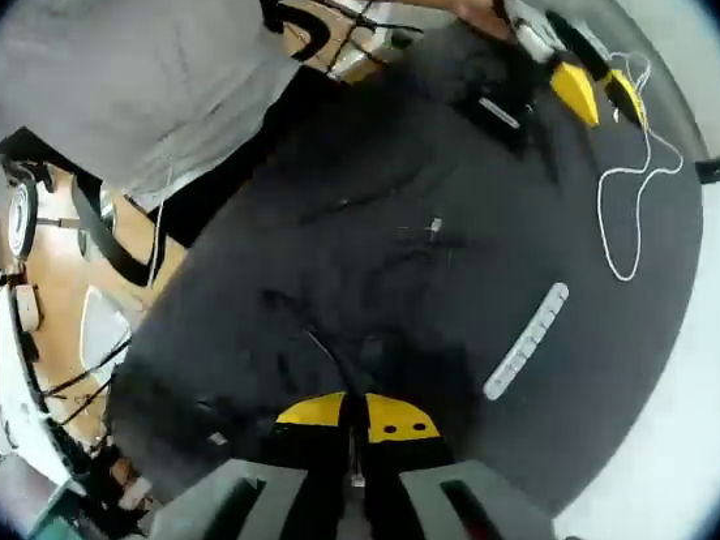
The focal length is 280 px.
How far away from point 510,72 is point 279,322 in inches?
13.41

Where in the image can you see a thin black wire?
[338,361]

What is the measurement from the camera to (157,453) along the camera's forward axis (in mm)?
204

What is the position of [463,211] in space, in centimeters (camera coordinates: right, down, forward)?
(8.5, -4.7, 21.1)

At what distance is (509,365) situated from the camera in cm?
21.2

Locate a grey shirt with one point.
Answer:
(140, 60)

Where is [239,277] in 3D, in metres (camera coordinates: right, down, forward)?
(-0.095, 0.006, 0.204)

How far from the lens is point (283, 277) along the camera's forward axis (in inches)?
8.09

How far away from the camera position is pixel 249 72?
11.11 inches

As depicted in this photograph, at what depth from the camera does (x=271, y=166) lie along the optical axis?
7.95 inches

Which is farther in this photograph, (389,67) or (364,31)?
(364,31)

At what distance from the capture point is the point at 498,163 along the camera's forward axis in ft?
0.69

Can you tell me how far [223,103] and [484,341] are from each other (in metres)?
0.41

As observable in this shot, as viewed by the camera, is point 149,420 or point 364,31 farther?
point 364,31

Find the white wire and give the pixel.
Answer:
(634, 231)

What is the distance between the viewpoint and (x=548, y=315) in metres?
0.21

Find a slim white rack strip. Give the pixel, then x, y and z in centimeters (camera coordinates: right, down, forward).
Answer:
[527, 339], at (15.3, 6.4, 21.3)

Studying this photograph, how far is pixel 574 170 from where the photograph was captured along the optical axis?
0.22 metres

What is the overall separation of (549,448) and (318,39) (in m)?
0.77

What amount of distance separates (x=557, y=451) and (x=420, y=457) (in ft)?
1.12
